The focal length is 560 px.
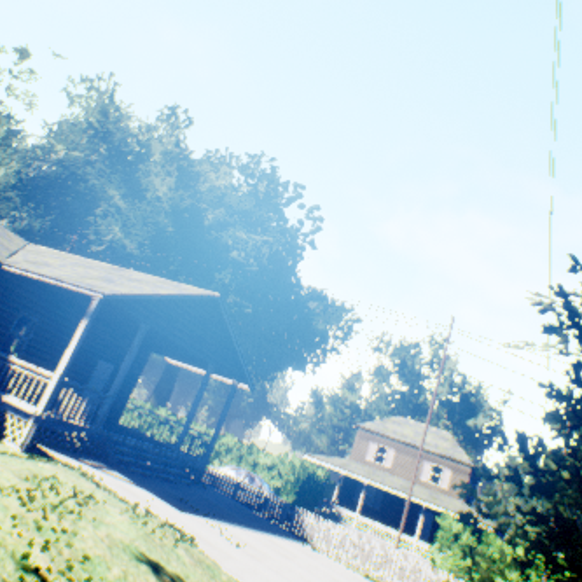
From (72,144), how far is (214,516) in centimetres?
6474

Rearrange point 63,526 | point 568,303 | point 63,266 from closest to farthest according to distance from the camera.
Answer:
point 568,303 < point 63,526 < point 63,266

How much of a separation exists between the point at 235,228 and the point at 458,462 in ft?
116

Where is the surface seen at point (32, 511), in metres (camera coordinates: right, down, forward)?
(-3.95, 3.27, 9.09)

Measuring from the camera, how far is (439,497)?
1942 inches

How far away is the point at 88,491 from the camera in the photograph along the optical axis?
12.1 metres

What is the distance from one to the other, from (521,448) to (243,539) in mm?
14077

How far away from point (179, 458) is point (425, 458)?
34.3 metres

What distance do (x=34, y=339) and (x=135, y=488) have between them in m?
7.90

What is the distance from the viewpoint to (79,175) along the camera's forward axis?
223ft

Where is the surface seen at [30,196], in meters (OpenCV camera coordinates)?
(-34.00, -12.58, 71.69)

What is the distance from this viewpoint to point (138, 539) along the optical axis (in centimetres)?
1049

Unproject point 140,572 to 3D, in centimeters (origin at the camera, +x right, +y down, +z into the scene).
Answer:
(-233, 424, 935)

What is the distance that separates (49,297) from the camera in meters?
21.2

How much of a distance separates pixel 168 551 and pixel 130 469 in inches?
291

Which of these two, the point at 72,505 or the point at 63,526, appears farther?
the point at 72,505

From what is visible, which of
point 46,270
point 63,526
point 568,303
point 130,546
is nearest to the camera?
point 568,303

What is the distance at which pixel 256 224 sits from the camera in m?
69.6

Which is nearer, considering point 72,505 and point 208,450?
point 72,505

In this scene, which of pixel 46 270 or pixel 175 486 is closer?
pixel 46 270

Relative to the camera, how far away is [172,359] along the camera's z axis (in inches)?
1076

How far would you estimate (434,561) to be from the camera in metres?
37.8

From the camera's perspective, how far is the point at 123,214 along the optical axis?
67.4 m
